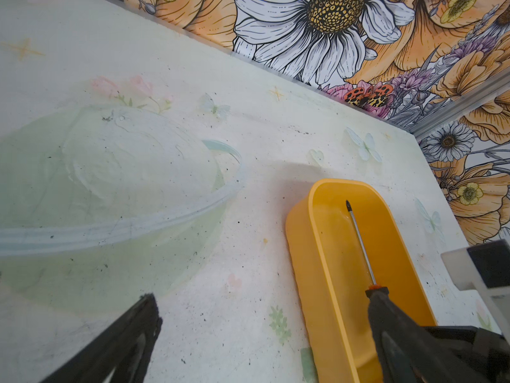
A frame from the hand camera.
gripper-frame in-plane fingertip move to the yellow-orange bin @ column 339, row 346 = 67 mm to the right, 117 mm down
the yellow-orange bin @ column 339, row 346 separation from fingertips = 143 mm
